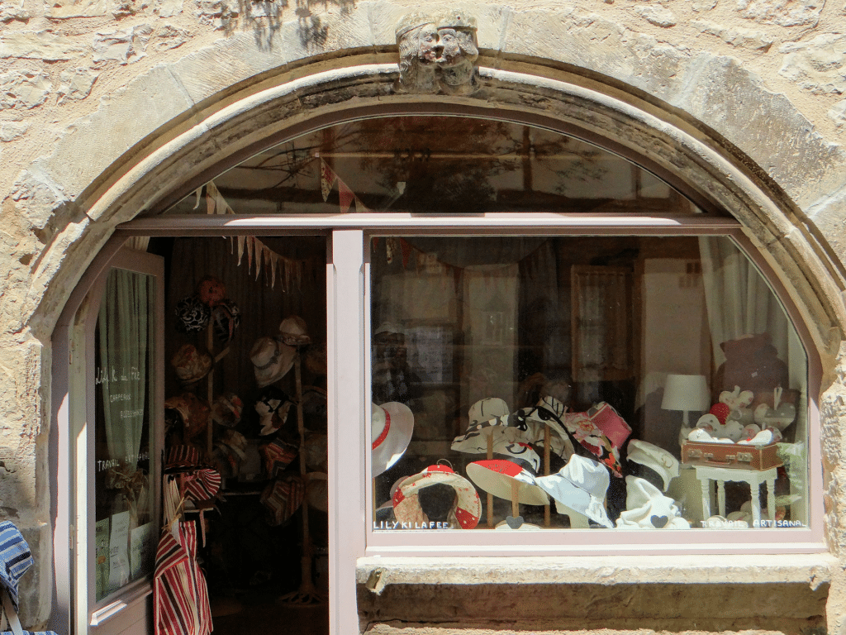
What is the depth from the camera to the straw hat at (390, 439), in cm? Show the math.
Edge pixels: (374, 403), (374, 477)
Actual size parallel to the image plane ≈ 34.9 cm
Apparent size = 477 − 403 = 74 px
Focal length ≈ 720 px
Distance = focal length × actual size ÷ apparent size = 720 × 34.9 ÷ 74 = 339.6 cm
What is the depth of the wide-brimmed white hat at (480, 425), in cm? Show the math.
Edge pixels: (452, 442), (509, 442)
Actual size parallel to the image plane ≈ 28.0 cm
Apparent size = 509 − 452 = 57 px
Distance = focal length × actual size ÷ apparent size = 720 × 28.0 ÷ 57 = 353.7 cm
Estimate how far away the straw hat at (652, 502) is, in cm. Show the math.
Edge pixels: (615, 523), (689, 523)
Actual size parallel to the image plane ≈ 35.1 cm
Apparent size = 689 − 615 = 74 px
Distance = focal length × actual size ÷ apparent size = 720 × 35.1 ÷ 74 = 341.5 cm
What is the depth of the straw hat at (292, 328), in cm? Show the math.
Edge pixels: (277, 336), (309, 336)
Actual size parallel to the image plane ≈ 23.2 cm
Apparent size = 309 − 277 = 32 px
Distance = focal length × actual size ÷ apparent size = 720 × 23.2 ÷ 32 = 522.0 cm
